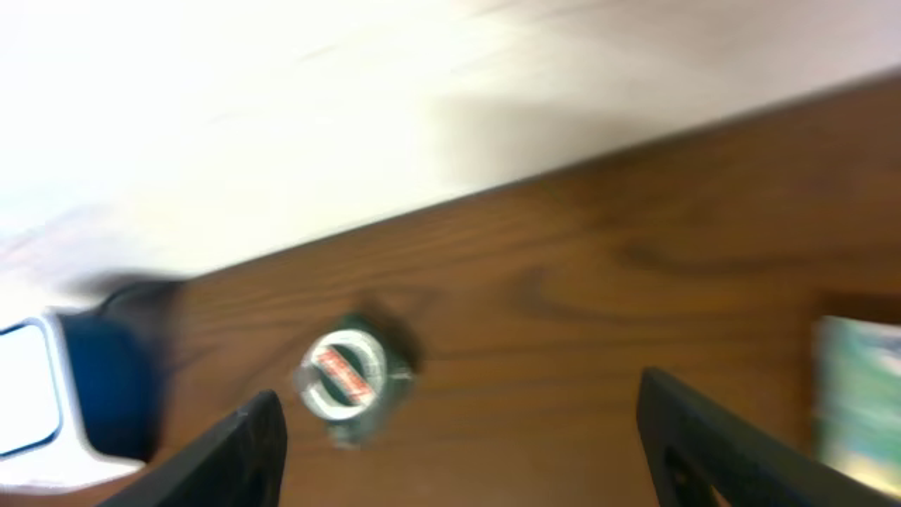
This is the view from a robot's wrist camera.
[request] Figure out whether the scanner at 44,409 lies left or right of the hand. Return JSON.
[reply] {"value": "left"}
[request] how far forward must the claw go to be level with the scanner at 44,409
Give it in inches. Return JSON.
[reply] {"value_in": 6.0}
